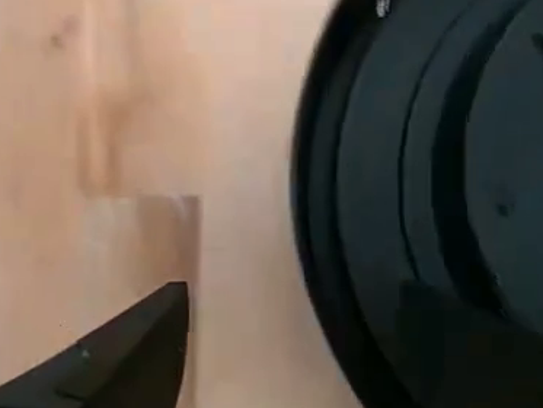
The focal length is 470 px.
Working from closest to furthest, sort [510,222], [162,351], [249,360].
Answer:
[162,351], [510,222], [249,360]

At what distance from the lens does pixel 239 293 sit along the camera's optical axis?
14.5cm

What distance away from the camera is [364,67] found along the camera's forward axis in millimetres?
127

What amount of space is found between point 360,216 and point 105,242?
3.20 inches

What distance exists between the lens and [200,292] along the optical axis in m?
0.146

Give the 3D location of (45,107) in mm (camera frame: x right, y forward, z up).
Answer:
(-77, 159, 33)

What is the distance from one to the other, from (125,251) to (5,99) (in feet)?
0.226

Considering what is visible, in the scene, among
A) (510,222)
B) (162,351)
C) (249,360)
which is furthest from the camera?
(249,360)

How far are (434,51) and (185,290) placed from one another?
0.088 metres

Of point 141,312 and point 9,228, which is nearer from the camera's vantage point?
point 141,312

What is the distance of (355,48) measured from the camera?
0.424 ft

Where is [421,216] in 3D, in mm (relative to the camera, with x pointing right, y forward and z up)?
(37, 120, -3)

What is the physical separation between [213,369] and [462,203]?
0.279 ft

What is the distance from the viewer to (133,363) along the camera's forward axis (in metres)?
0.067

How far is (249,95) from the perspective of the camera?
0.156 metres

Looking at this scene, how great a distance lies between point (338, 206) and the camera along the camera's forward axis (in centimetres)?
12.3

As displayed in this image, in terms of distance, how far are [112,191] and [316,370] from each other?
0.280 ft

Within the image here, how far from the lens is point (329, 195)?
12.4 centimetres

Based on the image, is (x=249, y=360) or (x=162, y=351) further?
(x=249, y=360)

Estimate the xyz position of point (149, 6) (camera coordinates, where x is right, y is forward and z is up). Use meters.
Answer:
(-0.042, 0.164, 0.068)

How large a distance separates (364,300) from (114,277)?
0.078m

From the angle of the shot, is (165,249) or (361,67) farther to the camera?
(165,249)

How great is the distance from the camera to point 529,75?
0.120 m
